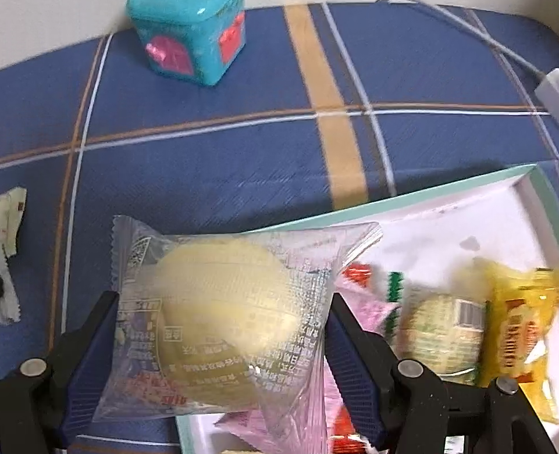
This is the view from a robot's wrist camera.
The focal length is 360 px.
Do you think the surface at x=276, y=369 or the surface at x=424, y=187 is closer to the camera? Answer: the surface at x=276, y=369
Depth estimate for the surface at x=226, y=208, please. Answer: 24.2 cm
How far back from the lens is the surface at x=90, y=68? Answer: 29.7 cm
So how far is the surface at x=292, y=242 from the surface at x=383, y=14? Answer: 34.4 cm
So which is further, the surface at x=292, y=242 or the surface at x=362, y=36? Answer: the surface at x=362, y=36
